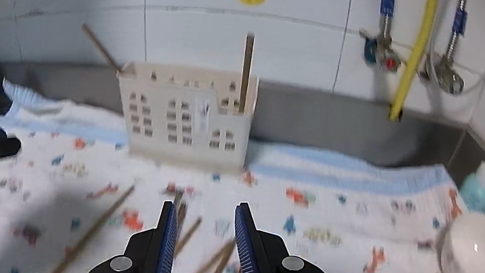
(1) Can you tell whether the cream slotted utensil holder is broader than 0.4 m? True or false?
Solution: false
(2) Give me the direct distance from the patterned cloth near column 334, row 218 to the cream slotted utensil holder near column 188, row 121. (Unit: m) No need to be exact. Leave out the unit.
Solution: 0.25
